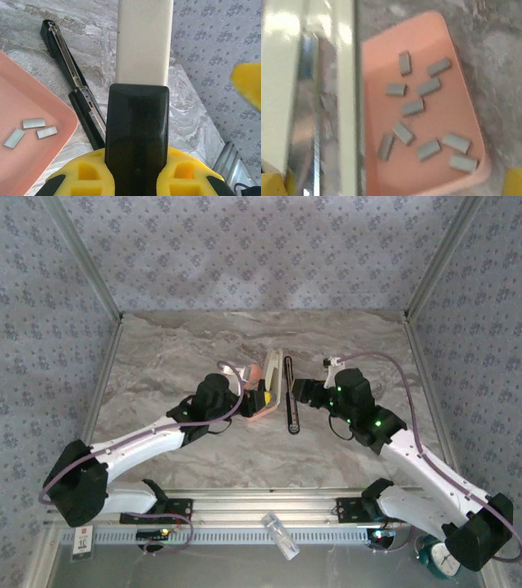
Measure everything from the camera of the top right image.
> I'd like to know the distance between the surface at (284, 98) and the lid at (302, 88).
Approximately 0.9 centimetres.
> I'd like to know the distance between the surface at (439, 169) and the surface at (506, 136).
Approximately 7.0 centimetres.
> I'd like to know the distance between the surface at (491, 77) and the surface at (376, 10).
Approximately 20.3 centimetres.
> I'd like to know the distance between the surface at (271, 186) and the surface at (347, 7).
Approximately 8.5 centimetres.
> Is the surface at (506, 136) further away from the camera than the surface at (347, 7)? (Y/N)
Y.
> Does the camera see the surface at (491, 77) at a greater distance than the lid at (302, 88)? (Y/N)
Y.
